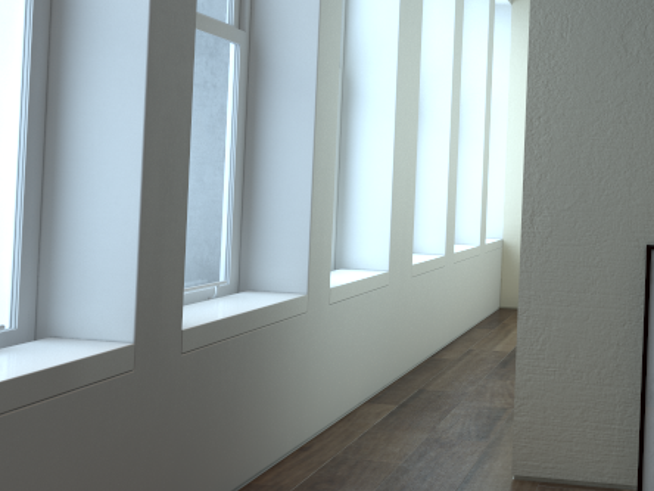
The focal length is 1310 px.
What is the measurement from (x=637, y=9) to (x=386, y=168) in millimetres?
2604

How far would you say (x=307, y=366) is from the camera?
596cm

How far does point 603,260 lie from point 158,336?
6.57 feet

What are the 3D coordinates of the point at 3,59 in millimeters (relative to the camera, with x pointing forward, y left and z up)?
(3794, 935, 539)

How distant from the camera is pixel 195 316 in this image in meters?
4.82

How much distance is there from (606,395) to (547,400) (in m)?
0.24

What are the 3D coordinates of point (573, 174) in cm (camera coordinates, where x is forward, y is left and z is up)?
(531, -101, 29)

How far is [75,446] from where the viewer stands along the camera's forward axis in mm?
3653

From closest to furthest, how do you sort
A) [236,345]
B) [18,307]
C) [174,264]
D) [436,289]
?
1. [18,307]
2. [174,264]
3. [236,345]
4. [436,289]

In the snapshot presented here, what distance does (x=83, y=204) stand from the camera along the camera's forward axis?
4.03m

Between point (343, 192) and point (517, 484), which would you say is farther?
point (343, 192)

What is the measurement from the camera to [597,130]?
5275 millimetres

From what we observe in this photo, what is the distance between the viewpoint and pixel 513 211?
1282 centimetres

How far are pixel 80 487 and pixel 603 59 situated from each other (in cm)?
278

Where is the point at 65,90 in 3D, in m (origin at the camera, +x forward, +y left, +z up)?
(4.04, 0.80, 0.48)

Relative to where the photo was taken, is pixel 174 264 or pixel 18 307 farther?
pixel 174 264

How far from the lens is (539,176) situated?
210 inches

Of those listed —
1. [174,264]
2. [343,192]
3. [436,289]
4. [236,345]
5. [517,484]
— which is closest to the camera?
[174,264]

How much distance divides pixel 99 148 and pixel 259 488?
170 centimetres

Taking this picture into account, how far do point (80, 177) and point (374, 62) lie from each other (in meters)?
3.81

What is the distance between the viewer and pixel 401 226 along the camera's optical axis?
7900 millimetres

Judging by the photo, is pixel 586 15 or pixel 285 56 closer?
pixel 586 15

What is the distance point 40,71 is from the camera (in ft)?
13.1
